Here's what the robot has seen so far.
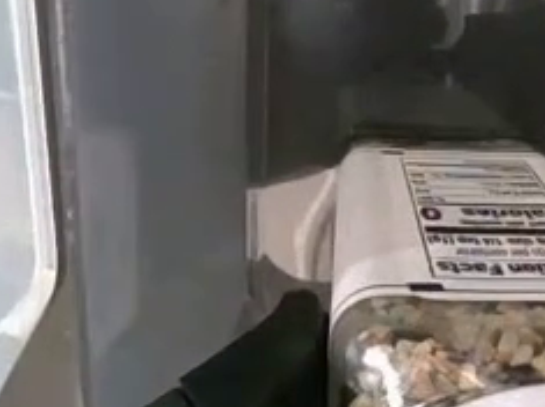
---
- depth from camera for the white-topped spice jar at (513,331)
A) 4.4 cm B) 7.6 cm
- B
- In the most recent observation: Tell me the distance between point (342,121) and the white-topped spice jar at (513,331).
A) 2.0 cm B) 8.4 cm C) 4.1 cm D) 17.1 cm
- B
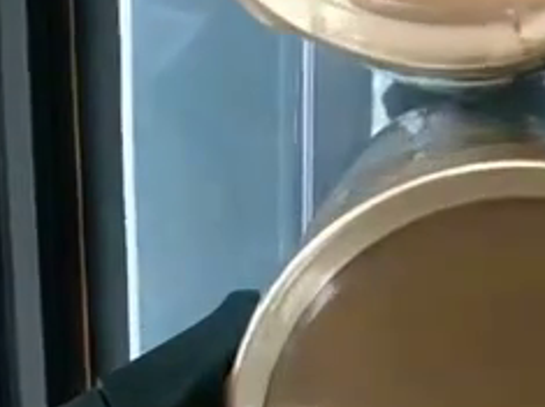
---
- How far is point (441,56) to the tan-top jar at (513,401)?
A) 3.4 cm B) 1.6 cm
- A
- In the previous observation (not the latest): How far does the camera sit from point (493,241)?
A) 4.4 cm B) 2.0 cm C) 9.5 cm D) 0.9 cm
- C
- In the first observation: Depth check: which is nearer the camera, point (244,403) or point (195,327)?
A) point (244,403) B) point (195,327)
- A
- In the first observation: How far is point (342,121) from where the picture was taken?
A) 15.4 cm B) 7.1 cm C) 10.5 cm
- A
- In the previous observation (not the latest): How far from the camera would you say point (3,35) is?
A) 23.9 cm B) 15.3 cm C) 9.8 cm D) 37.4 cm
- B
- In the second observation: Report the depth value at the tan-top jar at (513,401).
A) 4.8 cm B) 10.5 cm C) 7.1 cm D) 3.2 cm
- C
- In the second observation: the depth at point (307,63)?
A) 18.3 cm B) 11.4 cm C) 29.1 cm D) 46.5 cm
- A
